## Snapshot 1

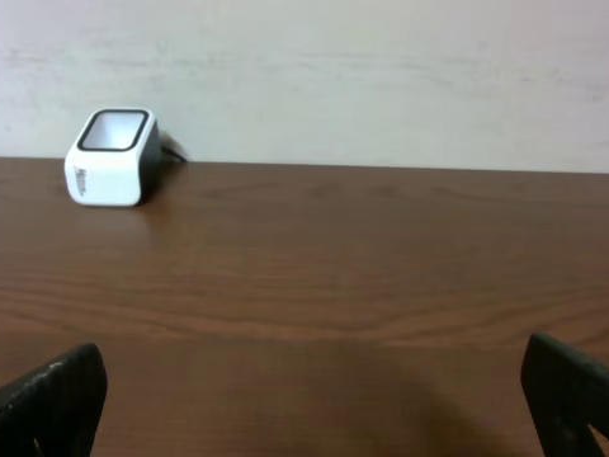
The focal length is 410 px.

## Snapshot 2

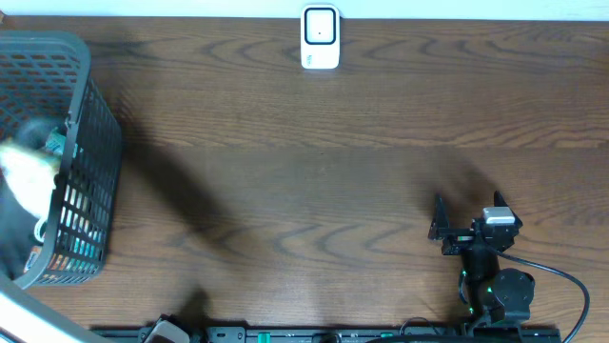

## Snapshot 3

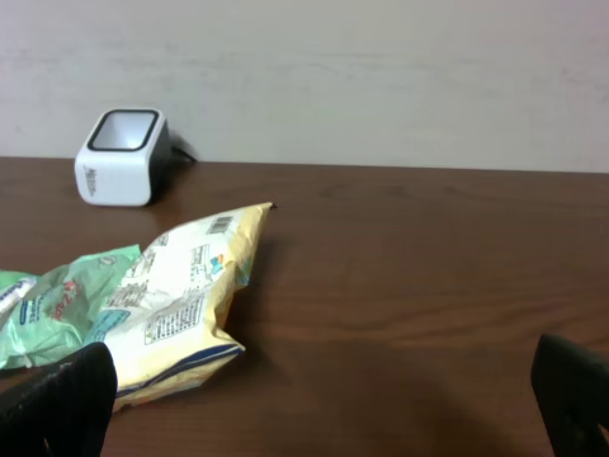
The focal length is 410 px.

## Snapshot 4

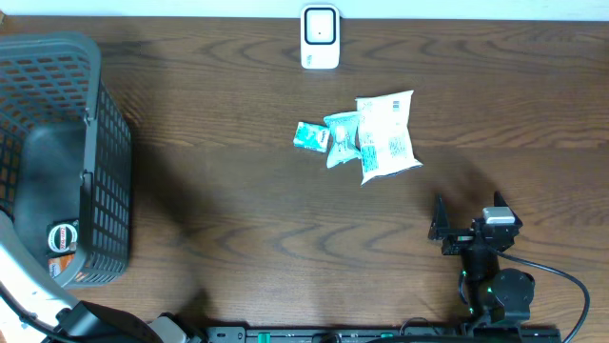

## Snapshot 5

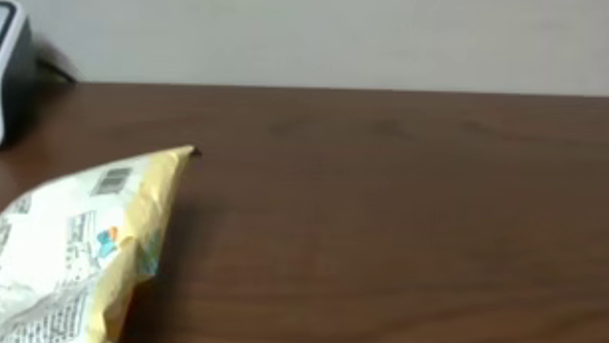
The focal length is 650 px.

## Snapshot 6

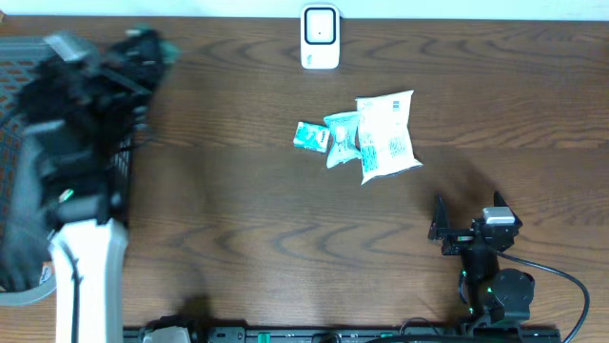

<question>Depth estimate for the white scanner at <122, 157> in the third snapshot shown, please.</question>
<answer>Approximately 47.7 cm</answer>
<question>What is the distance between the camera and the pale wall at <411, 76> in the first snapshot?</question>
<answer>Approximately 54.0 cm</answer>
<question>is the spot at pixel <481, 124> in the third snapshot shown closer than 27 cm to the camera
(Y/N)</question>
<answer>N</answer>
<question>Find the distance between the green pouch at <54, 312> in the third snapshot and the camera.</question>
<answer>Approximately 28.7 cm</answer>
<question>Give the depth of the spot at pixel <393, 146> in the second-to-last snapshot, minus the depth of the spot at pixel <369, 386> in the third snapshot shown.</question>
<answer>23.8 cm</answer>
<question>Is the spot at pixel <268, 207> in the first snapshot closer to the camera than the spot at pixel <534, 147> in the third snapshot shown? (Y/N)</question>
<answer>Y</answer>
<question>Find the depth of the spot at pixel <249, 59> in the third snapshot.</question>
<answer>Approximately 54.4 cm</answer>
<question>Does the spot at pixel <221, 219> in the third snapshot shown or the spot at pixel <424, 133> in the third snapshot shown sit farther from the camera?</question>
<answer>The spot at pixel <424, 133> in the third snapshot shown</answer>
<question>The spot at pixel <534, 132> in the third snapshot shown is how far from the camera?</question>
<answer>Approximately 56.8 cm</answer>
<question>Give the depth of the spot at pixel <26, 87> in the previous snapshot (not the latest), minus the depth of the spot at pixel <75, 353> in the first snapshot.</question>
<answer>44.5 cm</answer>
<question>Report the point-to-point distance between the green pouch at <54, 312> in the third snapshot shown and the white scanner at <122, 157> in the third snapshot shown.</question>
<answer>Approximately 23.9 cm</answer>
